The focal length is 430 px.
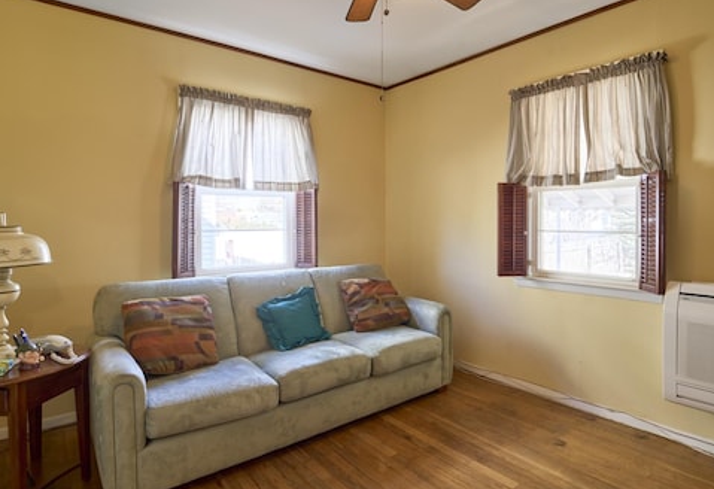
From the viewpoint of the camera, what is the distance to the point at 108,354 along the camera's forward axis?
7.57 ft

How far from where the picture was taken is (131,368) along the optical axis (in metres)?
2.12

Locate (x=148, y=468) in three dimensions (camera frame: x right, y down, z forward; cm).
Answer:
(-93, 102, 207)

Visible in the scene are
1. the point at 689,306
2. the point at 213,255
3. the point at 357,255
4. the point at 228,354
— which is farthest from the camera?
the point at 357,255

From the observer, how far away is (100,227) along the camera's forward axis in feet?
9.94

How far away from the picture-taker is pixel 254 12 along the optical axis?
9.47 ft

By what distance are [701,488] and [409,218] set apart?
9.52 feet

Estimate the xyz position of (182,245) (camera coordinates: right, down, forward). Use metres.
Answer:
(-1.22, 0.01, 3.23)

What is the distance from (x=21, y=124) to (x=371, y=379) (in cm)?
262

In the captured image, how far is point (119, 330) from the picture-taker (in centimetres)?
272

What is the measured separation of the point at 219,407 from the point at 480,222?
7.67ft

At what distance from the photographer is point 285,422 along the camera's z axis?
246 cm

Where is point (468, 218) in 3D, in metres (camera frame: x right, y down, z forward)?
(0.96, -0.22, 3.56)

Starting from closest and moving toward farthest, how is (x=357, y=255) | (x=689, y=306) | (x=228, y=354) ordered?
(x=689, y=306) → (x=228, y=354) → (x=357, y=255)

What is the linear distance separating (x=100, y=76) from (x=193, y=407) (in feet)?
7.35

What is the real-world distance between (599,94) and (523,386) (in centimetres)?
216

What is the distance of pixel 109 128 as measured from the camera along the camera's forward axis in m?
3.05

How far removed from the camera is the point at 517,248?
310cm

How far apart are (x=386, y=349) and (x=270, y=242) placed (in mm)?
1483

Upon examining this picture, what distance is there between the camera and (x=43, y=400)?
81.9 inches

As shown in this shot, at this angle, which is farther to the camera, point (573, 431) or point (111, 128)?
point (111, 128)
